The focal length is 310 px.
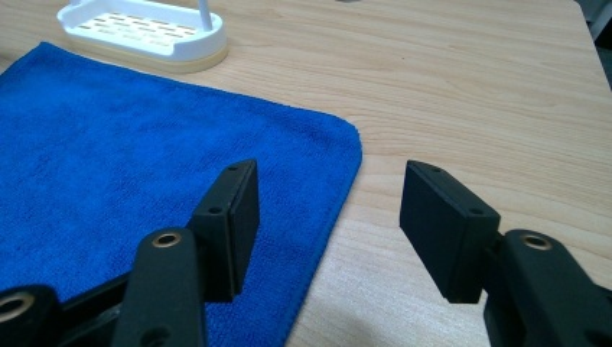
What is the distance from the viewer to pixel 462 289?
0.076m

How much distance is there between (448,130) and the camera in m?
0.211

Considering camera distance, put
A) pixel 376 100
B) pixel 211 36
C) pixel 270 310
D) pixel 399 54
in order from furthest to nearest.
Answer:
1. pixel 399 54
2. pixel 211 36
3. pixel 376 100
4. pixel 270 310

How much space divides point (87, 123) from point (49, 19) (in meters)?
0.227

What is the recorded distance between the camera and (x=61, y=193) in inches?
6.80

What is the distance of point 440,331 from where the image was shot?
129mm

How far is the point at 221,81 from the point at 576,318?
25.2cm

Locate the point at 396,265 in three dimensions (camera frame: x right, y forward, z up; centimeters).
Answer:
(4.3, 14.9, -4.4)

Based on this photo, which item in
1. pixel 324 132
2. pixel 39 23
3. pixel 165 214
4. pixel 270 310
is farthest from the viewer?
pixel 39 23

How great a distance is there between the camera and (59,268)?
14.5 centimetres

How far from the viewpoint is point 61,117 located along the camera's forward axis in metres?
0.216

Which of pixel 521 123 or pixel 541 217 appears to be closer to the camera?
pixel 541 217

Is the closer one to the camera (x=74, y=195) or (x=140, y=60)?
(x=74, y=195)

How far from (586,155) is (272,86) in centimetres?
21.7

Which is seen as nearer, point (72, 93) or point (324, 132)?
point (324, 132)

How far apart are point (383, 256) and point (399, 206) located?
0.033 meters

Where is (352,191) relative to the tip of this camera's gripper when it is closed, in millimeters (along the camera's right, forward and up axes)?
(18, 66, -4)

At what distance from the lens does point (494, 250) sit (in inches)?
2.83

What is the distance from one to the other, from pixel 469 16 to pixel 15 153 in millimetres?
410

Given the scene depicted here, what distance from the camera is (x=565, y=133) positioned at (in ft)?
0.683

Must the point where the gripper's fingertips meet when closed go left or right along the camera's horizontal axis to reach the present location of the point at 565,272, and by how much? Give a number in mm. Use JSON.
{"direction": "right", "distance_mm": 39}

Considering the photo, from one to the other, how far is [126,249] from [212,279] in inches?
3.89

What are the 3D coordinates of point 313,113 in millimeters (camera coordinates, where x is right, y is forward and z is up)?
(6, 209, 40)

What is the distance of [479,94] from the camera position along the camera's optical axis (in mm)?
238

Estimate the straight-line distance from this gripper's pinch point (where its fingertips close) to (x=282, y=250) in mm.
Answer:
53

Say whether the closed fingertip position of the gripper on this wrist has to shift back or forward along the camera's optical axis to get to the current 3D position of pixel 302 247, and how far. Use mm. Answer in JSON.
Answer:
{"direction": "forward", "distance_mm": 39}

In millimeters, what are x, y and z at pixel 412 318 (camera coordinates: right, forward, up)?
(45, 133, -62)
